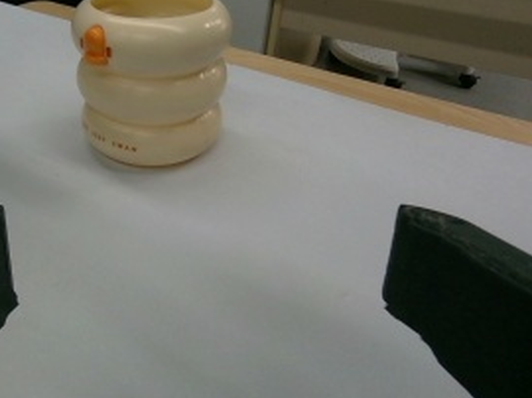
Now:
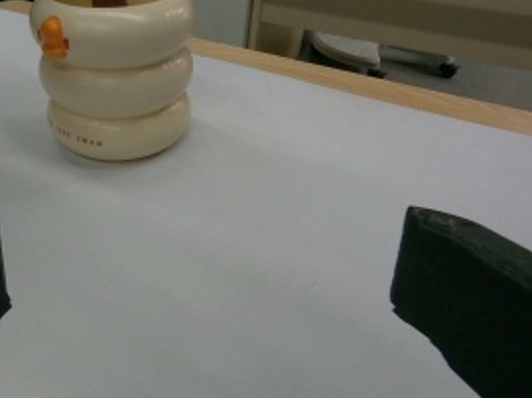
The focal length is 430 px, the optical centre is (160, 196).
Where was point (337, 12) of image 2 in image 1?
[358, 20]
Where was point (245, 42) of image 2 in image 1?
[263, 48]
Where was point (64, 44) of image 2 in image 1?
[106, 52]
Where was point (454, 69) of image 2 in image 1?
[473, 80]
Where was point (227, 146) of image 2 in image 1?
[255, 155]
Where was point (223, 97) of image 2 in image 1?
[250, 106]
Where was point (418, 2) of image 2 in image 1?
[440, 13]
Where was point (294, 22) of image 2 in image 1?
[313, 29]
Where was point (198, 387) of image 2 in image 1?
[232, 389]
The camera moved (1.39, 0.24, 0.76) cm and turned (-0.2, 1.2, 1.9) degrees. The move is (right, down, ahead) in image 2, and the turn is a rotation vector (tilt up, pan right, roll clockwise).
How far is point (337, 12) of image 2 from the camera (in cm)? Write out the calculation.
In image 1: (358, 20)
Lens distortion: small
Corrected for the turn = (358, 20) rotated by (0.2, -1.2, -1.9) degrees = (342, 14)
Parallax in x = 342 − 337 = 5 px, too small to triangulate
Estimated depth ≈ 131.1 cm
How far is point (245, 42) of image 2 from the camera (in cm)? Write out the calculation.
In image 1: (263, 48)
Lens distortion: small
Corrected for the turn = (263, 48) rotated by (0.2, -1.2, -1.9) degrees = (249, 44)
Parallax in x = 249 − 245 = 4 px, too small to triangulate
Estimated depth ≈ 149.1 cm
